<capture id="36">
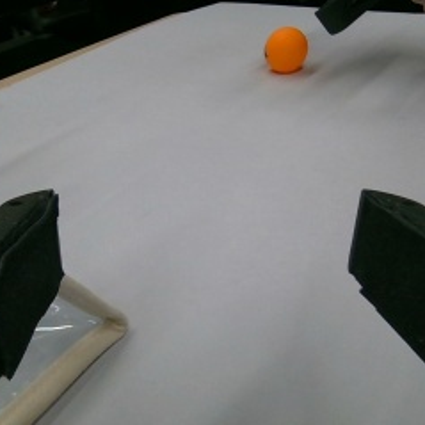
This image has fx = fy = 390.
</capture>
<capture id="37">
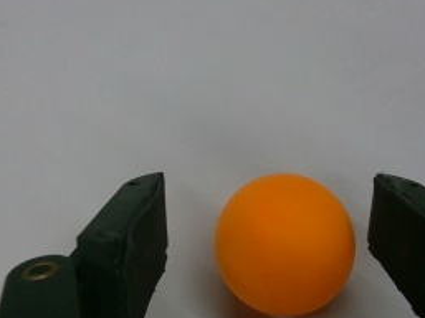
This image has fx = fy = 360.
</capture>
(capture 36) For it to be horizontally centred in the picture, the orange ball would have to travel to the left.
